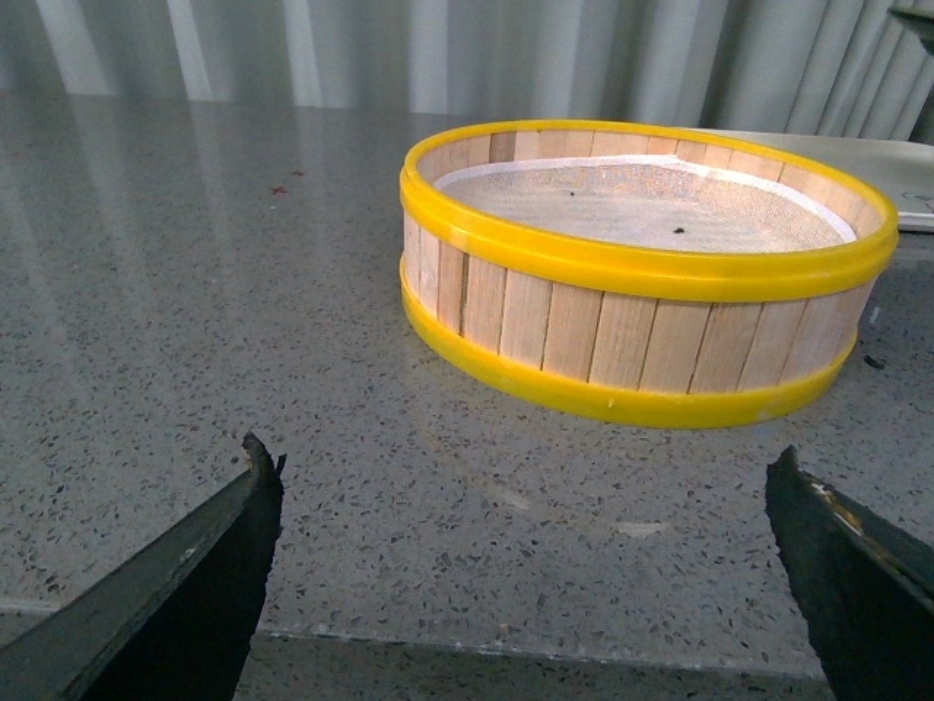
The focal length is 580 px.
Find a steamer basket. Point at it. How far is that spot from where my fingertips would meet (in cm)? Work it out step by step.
Where the fingertips would meet: pixel (517, 482), depth ≈ 10.2 cm
Steamer basket: pixel (642, 263), depth ≈ 18.6 cm
Ahead = object depth - fingertip depth = 18.6 - 10.2 = 8.4 cm
Right of the fingertips ≈ 4.8 cm
Down from the fingertips ≈ -5.2 cm
Straight-line distance = √(ahead² + right² + down²) = √(8.4² + 4.8² + (-5.2)²) = 11.0 cm
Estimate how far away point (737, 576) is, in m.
0.163
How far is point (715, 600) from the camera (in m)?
0.156
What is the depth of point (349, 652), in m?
0.144
